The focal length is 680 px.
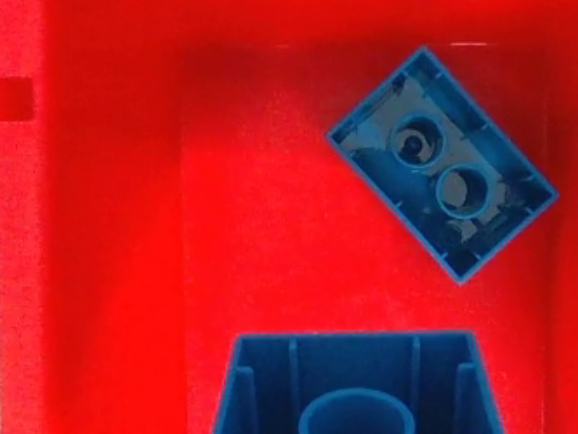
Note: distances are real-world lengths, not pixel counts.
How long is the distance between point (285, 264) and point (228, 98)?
0.047m

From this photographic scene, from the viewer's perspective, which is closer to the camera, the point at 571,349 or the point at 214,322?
the point at 571,349

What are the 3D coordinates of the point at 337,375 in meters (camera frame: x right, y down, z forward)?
(0.007, 0.022, 0.095)

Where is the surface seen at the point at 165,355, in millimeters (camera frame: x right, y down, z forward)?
(-31, 35, 172)

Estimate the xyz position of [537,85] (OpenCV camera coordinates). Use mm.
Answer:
(64, -34, 172)

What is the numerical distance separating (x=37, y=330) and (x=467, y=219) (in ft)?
0.326

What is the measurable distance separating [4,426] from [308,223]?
93 mm

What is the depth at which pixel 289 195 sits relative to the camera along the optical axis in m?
0.183

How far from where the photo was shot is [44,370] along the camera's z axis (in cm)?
11.4

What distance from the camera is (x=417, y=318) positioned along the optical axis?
7.13 inches

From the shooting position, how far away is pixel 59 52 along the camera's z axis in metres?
0.117

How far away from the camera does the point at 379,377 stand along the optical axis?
9.4 cm

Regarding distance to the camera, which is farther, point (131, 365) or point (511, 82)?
point (511, 82)

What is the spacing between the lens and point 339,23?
0.514 ft

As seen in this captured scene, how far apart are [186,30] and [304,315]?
0.258 ft

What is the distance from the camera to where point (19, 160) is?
11.2 centimetres

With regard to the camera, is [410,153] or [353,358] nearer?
[353,358]

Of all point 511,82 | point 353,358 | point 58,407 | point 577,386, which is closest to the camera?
point 353,358

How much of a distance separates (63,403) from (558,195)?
11.4cm

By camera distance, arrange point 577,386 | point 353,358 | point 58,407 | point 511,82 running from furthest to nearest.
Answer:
point 511,82 > point 577,386 > point 58,407 > point 353,358

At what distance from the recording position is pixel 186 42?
172 mm

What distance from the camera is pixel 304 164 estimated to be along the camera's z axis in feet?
0.599

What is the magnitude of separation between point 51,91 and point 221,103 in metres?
0.073
